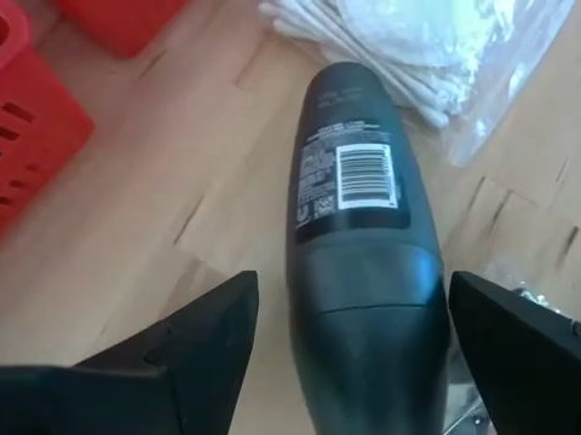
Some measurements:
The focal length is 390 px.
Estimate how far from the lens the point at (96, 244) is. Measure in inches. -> 5.7 in
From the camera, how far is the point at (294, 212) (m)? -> 0.113 m
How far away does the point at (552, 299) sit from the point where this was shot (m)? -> 0.125 m
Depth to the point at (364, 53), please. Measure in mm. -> 133 mm
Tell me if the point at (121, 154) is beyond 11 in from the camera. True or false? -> false
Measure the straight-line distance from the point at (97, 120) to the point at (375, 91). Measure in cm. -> 10.4 cm
